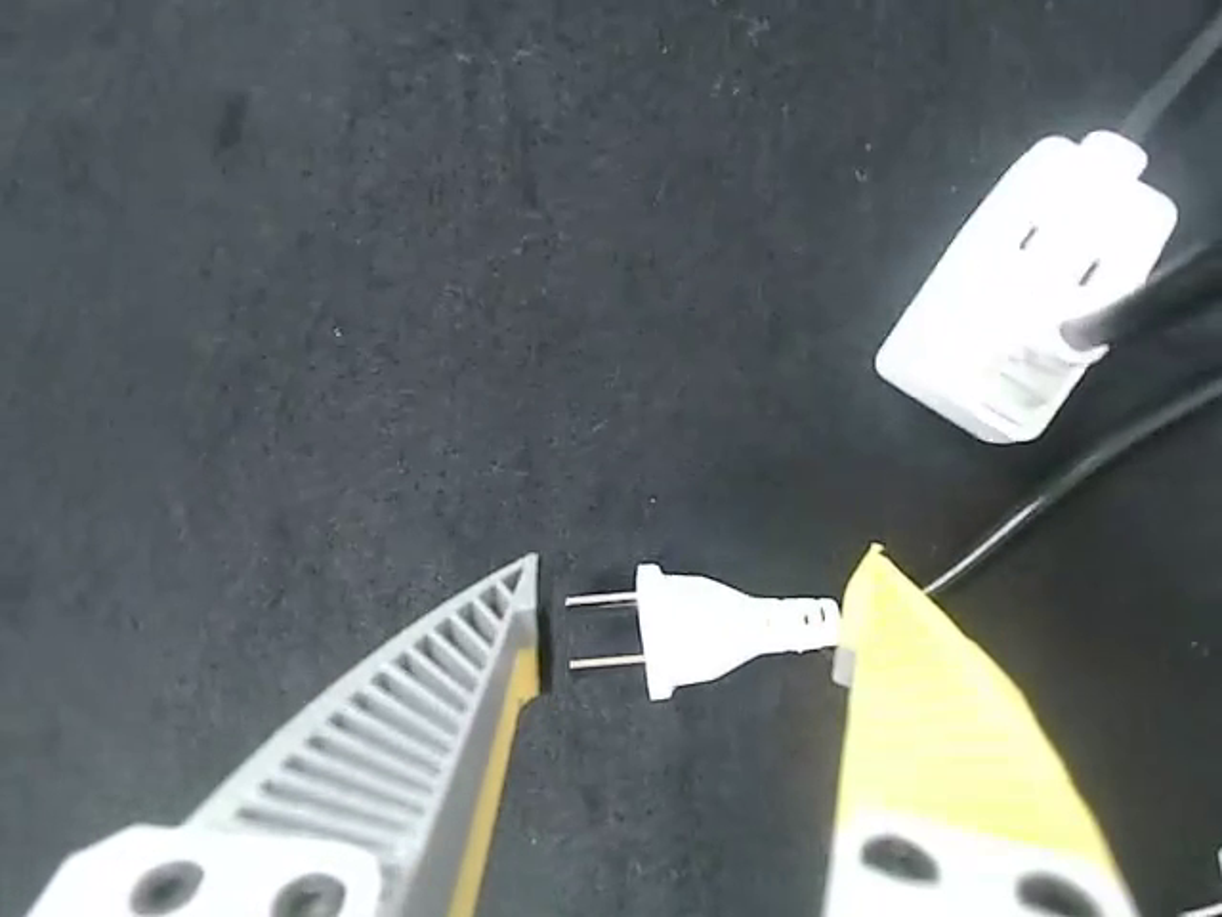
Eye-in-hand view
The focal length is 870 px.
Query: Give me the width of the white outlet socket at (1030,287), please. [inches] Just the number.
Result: 1.1
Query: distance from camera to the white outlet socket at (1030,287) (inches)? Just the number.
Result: 6.0
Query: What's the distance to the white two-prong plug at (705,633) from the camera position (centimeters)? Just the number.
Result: 16.2
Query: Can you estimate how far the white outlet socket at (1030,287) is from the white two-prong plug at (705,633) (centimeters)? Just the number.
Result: 8.4
